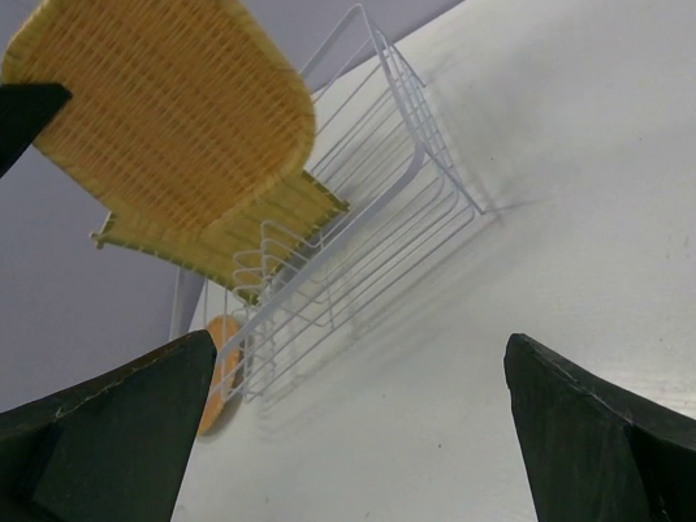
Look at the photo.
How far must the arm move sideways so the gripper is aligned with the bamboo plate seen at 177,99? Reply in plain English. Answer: From here, 0.151 m to the left.
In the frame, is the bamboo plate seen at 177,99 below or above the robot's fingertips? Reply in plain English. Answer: In the frame, the bamboo plate seen at 177,99 is above the robot's fingertips.
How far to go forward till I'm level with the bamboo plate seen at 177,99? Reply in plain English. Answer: 0.275 m or so.
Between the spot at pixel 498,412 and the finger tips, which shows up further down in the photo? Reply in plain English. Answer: The spot at pixel 498,412 is further down in the photo.
